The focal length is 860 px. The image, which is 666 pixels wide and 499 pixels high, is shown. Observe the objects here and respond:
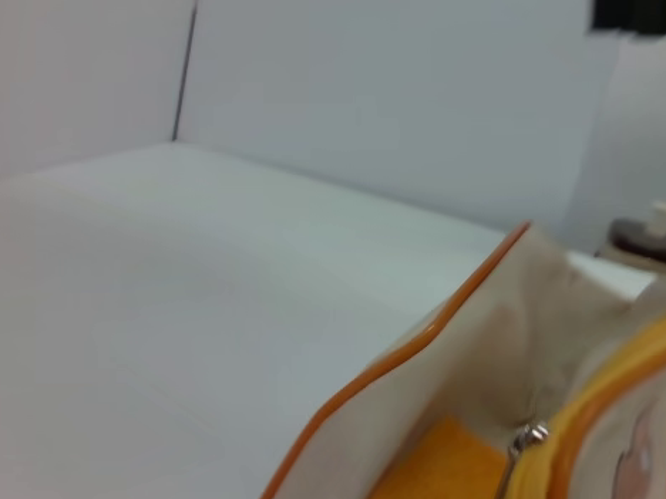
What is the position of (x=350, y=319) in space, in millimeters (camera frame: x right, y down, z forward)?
(10, 40, 495)

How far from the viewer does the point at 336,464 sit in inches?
10.19

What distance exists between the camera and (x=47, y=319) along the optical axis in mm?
418

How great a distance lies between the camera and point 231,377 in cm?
39.9

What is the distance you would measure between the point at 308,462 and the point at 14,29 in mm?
456

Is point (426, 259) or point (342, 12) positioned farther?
point (342, 12)

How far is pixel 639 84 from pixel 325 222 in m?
0.339

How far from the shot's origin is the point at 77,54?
0.678m

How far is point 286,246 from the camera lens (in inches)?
23.67

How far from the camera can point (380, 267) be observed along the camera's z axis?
1.959ft

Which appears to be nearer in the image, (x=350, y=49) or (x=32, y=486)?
(x=32, y=486)

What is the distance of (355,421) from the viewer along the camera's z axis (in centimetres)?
25.8

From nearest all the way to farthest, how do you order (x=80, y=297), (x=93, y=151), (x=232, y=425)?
1. (x=232, y=425)
2. (x=80, y=297)
3. (x=93, y=151)

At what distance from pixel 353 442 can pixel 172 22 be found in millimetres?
635

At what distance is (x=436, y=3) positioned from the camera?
788 millimetres

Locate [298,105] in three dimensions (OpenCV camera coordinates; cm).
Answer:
(-3.4, -14.1, 84.7)

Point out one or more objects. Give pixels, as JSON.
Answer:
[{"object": "bag", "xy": [421, 371]}, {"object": "orange track", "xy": [629, 377]}]

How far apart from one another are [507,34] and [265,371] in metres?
0.480
